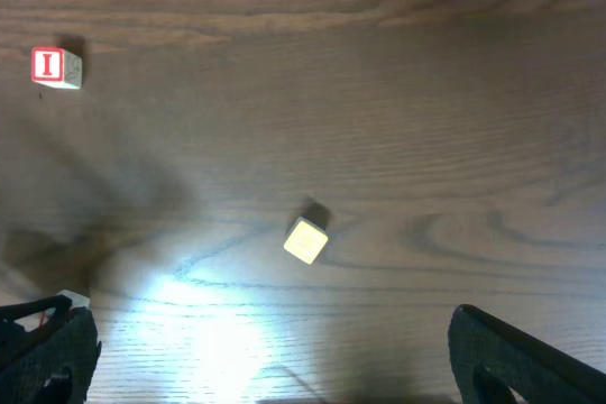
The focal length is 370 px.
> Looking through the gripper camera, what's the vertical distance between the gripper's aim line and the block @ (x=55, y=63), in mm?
up: 49 mm
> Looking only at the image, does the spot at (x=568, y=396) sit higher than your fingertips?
no
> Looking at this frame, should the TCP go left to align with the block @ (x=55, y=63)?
yes
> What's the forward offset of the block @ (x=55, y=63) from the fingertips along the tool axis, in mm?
272 mm
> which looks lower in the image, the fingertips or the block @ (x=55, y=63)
the fingertips
